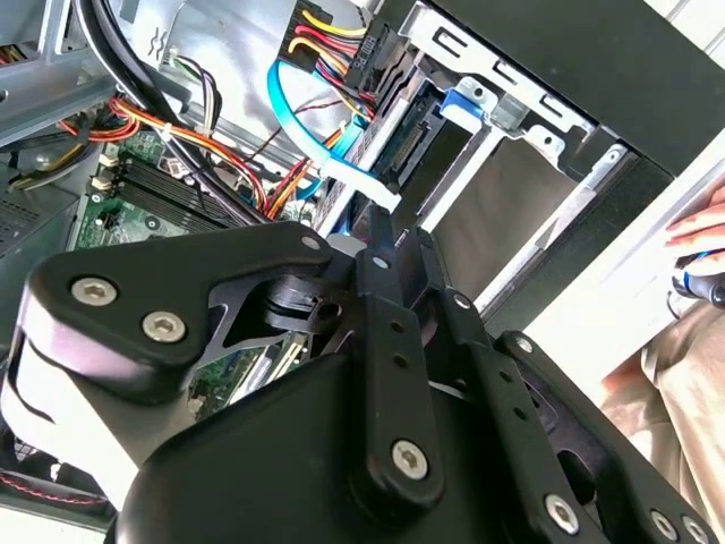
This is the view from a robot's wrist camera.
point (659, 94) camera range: 15.5cm.
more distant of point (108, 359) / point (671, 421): Point (671, 421).
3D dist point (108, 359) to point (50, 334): 0.9cm.
